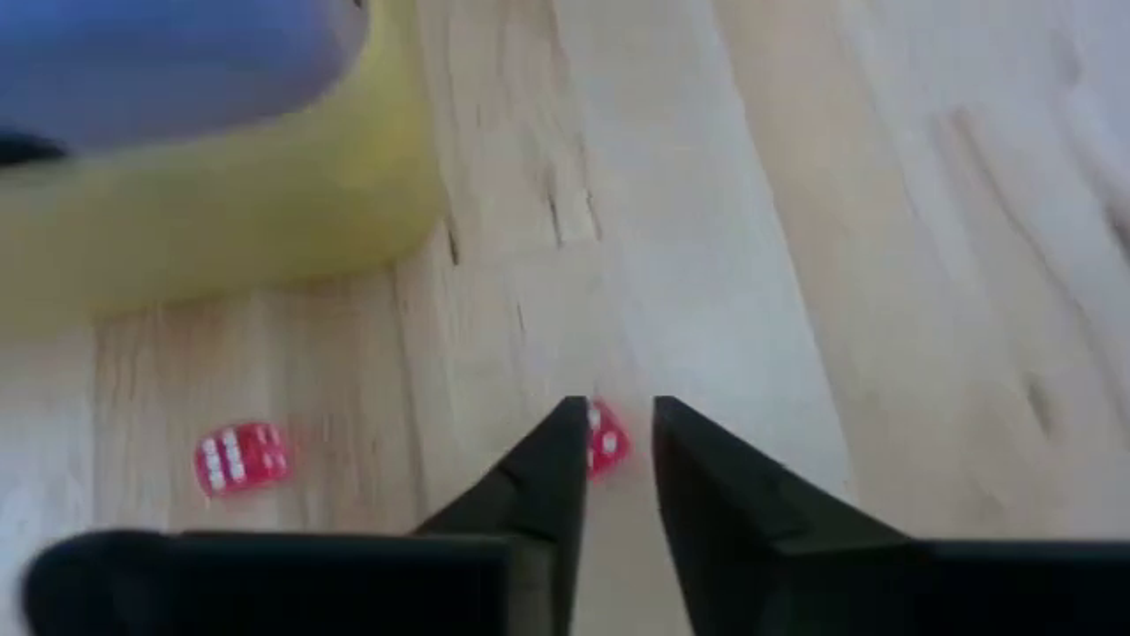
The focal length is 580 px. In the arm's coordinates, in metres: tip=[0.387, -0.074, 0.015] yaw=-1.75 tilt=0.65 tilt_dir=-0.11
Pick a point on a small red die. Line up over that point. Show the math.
Small red die: at (602, 439)
Going straight down, the gripper lands at: (618, 429)
Gap right in the image: about -0.004 m
Gap up in the image: about -0.003 m
Image right, in the arm's axes = (cos(yaw), sin(yaw)) = (cos(-1.75), sin(-1.75)) = (-0.178, -0.984)
Image up, in the arm's axes = (-sin(yaw), cos(yaw)) = (0.984, -0.178)
Move = gap right * image right + gap up * image up = -0.004 * (-0.178, -0.984) + (-0.003) * (0.984, -0.178) = (-0.002, 0.004) m
New position = tip + move = (0.387, -0.074) + (-0.002, 0.004) = (0.385, -0.070) m
Distance to move = sqrt((-0.002)^2 + 0.004^2) = 0.004 m
Lined up before the move (within 0.02 m)? 0.004 < 0.02, so yes
